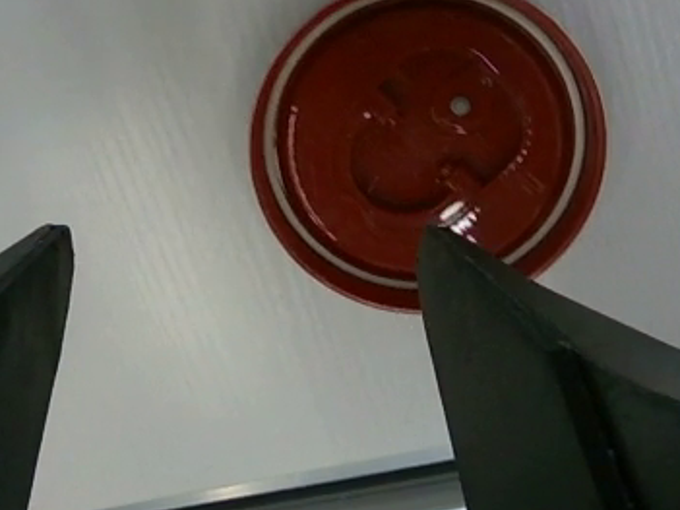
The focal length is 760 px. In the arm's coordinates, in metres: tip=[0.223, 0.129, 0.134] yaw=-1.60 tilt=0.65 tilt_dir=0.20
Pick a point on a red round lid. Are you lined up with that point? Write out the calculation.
Red round lid: pixel (431, 99)
Spot straight below the gripper: (307, 123)
Gap right in the image ≈ 0.042 m
Gap up in the image ≈ 0.009 m
Image right, in the arm's axes = (cos(yaw), sin(yaw)) = (cos(-1.60), sin(-1.60)) = (-0.029, -1.000)
Image up, in the arm's axes = (-sin(yaw), cos(yaw)) = (1.000, -0.029)
Move = gap right × image right + gap up × image up = 0.042 × (-0.029, -1.000) + 0.009 × (1.000, -0.029) = (0.008, -0.042) m
Target = tip + move = (0.223, 0.129) + (0.008, -0.042) = (0.231, 0.087) m
Length of the move = √(0.008² + (-0.042)²) = 0.043 m
Lined up (within 0.02 m)? 0.043 ≥ 0.02, so no
